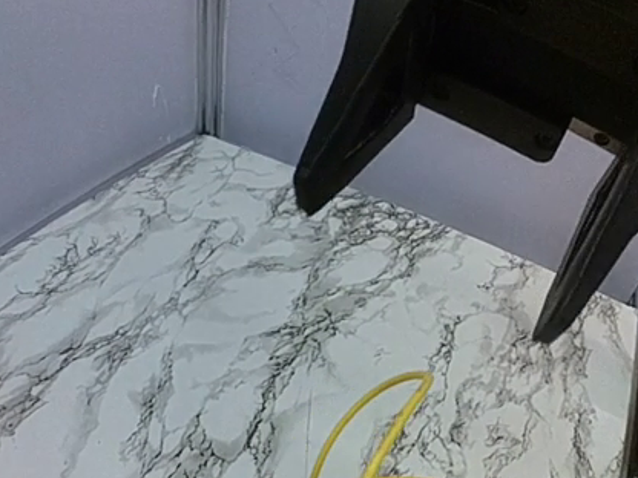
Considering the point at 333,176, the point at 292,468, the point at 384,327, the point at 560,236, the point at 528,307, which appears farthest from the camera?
the point at 560,236

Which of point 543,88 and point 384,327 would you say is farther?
point 384,327

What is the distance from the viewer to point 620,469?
39.2cm

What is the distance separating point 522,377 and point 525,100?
0.40 m

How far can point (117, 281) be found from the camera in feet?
1.76

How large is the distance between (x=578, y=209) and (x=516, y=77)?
54.8 cm

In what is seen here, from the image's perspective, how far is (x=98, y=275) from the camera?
541 millimetres

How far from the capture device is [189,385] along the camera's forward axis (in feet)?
1.44

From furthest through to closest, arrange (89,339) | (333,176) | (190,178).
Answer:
1. (190,178)
2. (89,339)
3. (333,176)

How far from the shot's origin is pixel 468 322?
0.53 m

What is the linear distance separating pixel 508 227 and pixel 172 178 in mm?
475

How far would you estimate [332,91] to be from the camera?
12.2 cm

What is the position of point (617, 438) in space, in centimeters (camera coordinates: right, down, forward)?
(29.0, 19.1, 41.9)

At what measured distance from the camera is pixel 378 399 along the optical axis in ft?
1.46

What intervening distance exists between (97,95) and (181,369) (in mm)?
409

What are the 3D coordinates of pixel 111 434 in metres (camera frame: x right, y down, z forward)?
(-0.176, 0.160, 0.389)

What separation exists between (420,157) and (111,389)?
0.50 metres

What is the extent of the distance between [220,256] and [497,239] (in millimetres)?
386

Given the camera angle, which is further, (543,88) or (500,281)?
(500,281)

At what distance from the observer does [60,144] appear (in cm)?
61.9

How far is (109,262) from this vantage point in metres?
0.56

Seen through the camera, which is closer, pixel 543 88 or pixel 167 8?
pixel 543 88

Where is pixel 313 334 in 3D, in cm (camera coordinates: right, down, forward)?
(-0.5, 9.4, 50.3)
